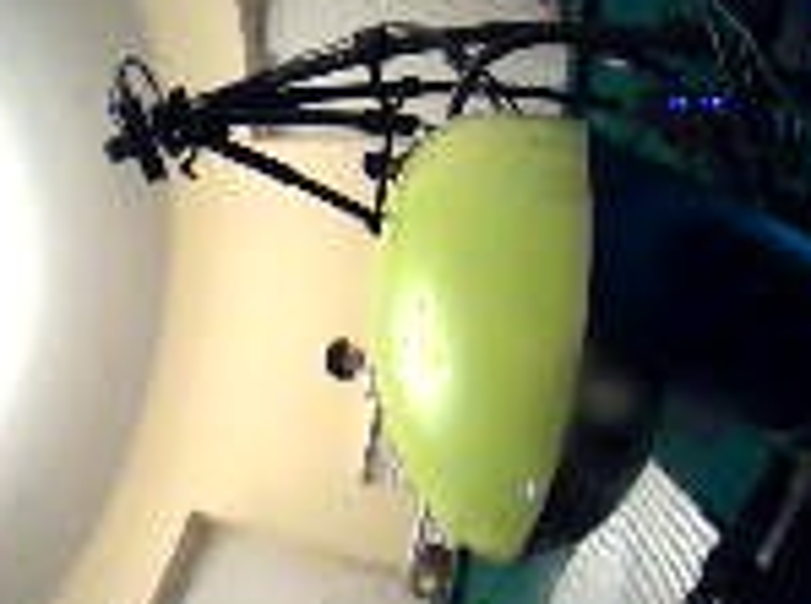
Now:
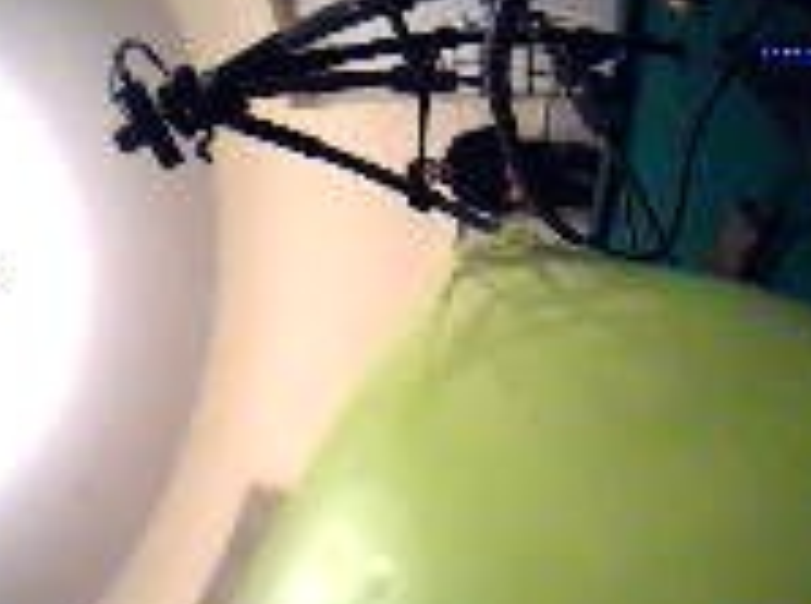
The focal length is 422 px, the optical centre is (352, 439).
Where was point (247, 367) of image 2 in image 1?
[192, 383]
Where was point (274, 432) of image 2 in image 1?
[217, 450]
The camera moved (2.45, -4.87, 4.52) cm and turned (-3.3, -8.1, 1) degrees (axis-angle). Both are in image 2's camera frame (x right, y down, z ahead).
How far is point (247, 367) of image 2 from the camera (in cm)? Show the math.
Match in image 1: (192, 383)
Lens distortion: small
With the camera's turn undone = (192, 383) rotated by (3.3, 8.1, -1) degrees = (255, 363)
Parallax in x = 255 - 247 = 8 px, too small to triangulate
Depth ≈ 411.2 cm
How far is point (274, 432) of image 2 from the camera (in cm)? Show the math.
Match in image 1: (217, 450)
Lens distortion: small
With the camera's turn undone = (217, 450) rotated by (3.3, 8.1, -1) degrees = (280, 427)
Parallax in x = 280 - 274 = 6 px, too small to triangulate
Depth ≈ 422.0 cm
